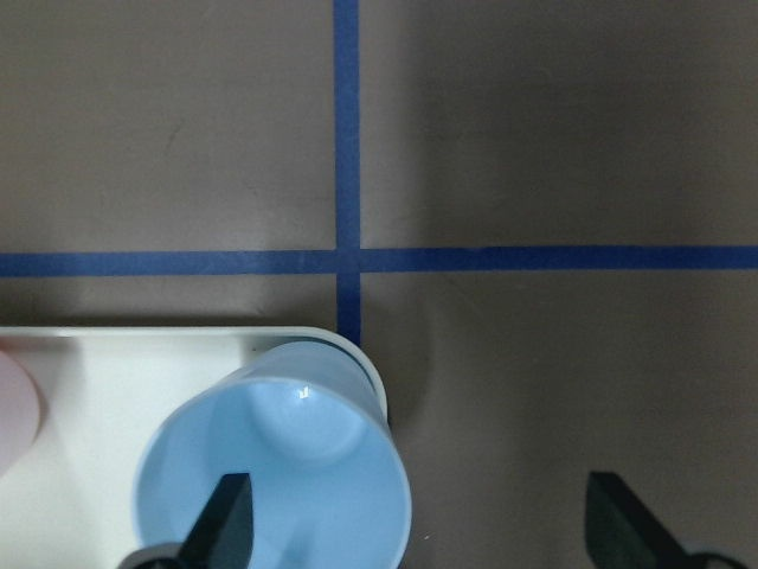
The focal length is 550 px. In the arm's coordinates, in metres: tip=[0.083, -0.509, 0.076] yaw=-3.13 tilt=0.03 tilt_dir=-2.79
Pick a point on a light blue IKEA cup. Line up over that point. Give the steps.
Light blue IKEA cup: pixel (278, 474)
Spot straight below the gripper: (407, 401)
Offset right in the picture ≈ -0.054 m
Offset up in the picture ≈ -0.025 m
Picture right, in the arm's axes = (cos(yaw), sin(yaw)) = (cos(-3.13), sin(-3.13)) = (-1.000, -0.012)
Picture up, in the arm's axes = (-sin(yaw), cos(yaw)) = (0.012, -1.000)
Move = offset right * picture right + offset up * picture up = -0.054 * (-1.000, -0.012) + (-0.025) * (0.012, -1.000) = (0.054, 0.026) m
Goal = tip + move = (0.083, -0.509) + (0.054, 0.026) = (0.137, -0.483) m
Length of the move = sqrt(0.054^2 + 0.026^2) = 0.060 m
Already lined up (within 0.02 m)? 0.060 >= 0.02, so no
